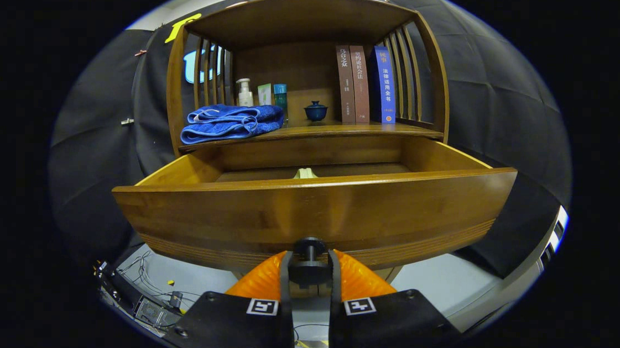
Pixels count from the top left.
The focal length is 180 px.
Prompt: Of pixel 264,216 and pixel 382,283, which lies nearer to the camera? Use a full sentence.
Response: Looking at pixel 264,216 and pixel 382,283, the camera sits closer to pixel 382,283.

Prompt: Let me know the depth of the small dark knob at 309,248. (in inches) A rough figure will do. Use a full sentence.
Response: The camera sees the small dark knob at 309,248 at a depth of 5 inches.

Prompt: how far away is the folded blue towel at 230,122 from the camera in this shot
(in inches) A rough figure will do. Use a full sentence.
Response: The folded blue towel at 230,122 has a depth from the camera of 11 inches.

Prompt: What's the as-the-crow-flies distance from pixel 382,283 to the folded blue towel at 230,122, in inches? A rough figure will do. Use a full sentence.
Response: The real-world distance between pixel 382,283 and the folded blue towel at 230,122 is approximately 13 inches.

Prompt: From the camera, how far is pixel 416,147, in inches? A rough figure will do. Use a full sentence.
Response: Seen from the camera, pixel 416,147 lies at a depth of 13 inches.

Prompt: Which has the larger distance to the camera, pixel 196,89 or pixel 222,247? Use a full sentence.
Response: For pixel 196,89 versus pixel 222,247, the deeper object is pixel 196,89.

